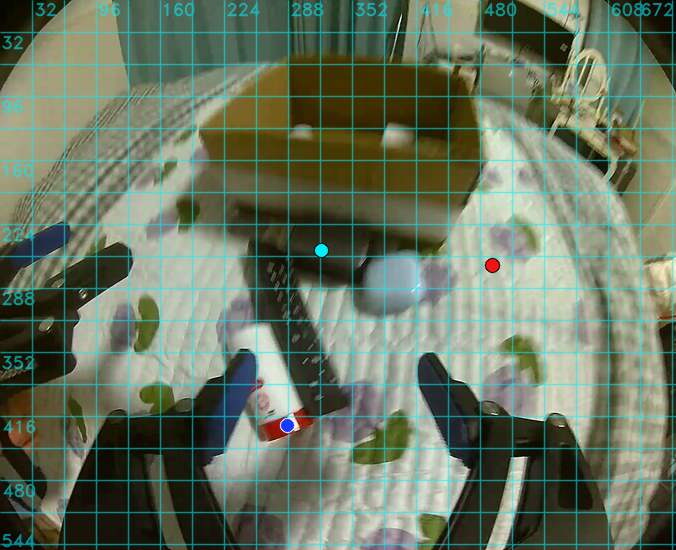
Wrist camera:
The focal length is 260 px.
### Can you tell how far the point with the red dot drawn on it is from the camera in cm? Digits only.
20.4

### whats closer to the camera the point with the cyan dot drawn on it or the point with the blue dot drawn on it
point with the blue dot drawn on it

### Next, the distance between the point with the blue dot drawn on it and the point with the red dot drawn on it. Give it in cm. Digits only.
20.8

